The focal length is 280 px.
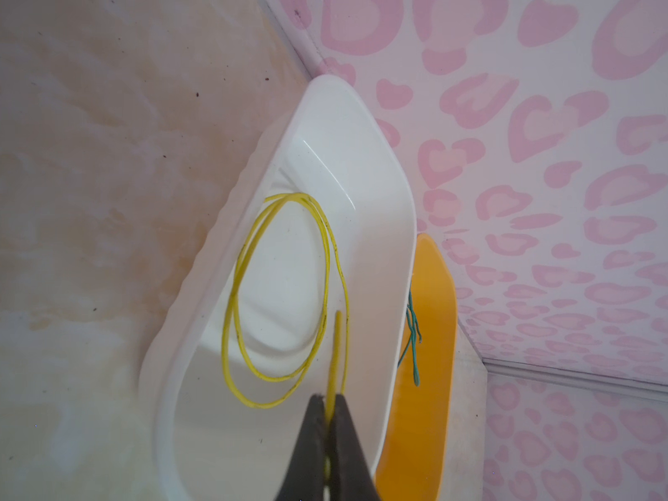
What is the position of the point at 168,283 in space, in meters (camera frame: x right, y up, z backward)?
(-0.094, -0.018, -0.158)

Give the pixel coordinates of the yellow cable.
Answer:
(335, 346)

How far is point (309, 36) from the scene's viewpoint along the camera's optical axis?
0.27m

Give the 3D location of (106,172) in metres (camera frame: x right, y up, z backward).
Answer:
(-0.115, 0.037, -0.138)

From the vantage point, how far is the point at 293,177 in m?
0.24

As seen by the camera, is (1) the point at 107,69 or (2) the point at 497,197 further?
(2) the point at 497,197

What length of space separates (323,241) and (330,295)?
1.88 inches

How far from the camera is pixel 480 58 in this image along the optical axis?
0.25m

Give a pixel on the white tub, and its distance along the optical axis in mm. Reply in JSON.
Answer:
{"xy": [368, 173], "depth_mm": 260}

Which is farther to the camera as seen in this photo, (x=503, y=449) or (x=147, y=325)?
(x=503, y=449)

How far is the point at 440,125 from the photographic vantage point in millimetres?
308

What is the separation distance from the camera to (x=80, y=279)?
0.13 m

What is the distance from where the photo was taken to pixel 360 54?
271 millimetres

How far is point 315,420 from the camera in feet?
0.26

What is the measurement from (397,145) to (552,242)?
0.26 m

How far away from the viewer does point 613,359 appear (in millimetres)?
622

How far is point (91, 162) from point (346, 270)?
20.6cm

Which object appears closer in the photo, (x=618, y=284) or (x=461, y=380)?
(x=618, y=284)

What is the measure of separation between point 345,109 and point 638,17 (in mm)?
213
